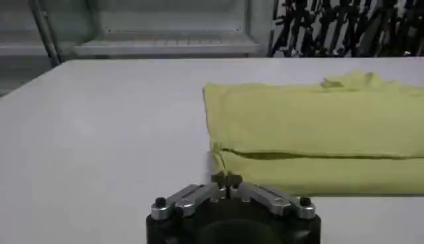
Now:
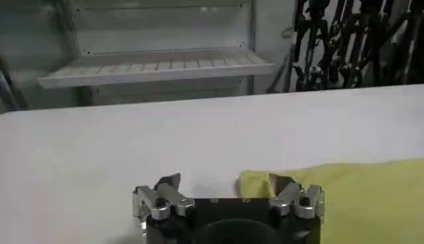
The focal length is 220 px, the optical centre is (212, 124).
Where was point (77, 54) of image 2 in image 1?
[100, 30]
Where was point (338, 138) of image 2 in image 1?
[270, 78]
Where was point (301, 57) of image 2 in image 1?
[288, 40]
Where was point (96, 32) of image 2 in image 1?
[117, 13]
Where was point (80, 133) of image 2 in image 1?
[120, 70]
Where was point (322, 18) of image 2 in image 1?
[305, 8]
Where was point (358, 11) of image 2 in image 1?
[338, 4]
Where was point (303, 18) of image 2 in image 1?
[291, 8]
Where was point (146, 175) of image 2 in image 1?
[159, 85]
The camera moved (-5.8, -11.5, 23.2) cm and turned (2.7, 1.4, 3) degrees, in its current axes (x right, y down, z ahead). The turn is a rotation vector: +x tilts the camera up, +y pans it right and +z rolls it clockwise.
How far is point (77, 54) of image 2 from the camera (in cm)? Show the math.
Match in image 1: (100, 30)
Lens distortion: small
Without the rotation = (100, 30) rotated by (-2.7, -1.4, -3) degrees = (91, 47)
Shift in x = 91 − 77 = 14 px
Pixels from centre = 91 − 212 = -121 px
Depth = (focal length × move right − pixels from centre × move ahead) ÷ shift = (220 × (-5.8) − (-121) × 23.2) ÷ 14 = (-1276 − (-2807.2)) ÷ 14 = 1531.2 ÷ 14 = 109.4 cm
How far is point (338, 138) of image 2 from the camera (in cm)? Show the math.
Match in image 1: (270, 78)
Lens distortion: small
Without the rotation = (270, 78) rotated by (-2.7, -1.4, -3) degrees = (262, 86)
Shift in x = 262 − 338 = -76 px
Pixels from centre = 262 − 212 = 50 px
Depth = (focal length × move right − pixels from centre × move ahead) ÷ shift = (220 × (-5.8) − 50 × 23.2) ÷ (-76) = (-1276 − 1160) ÷ (-76) = -2436 ÷ (-76) = 32.1 cm
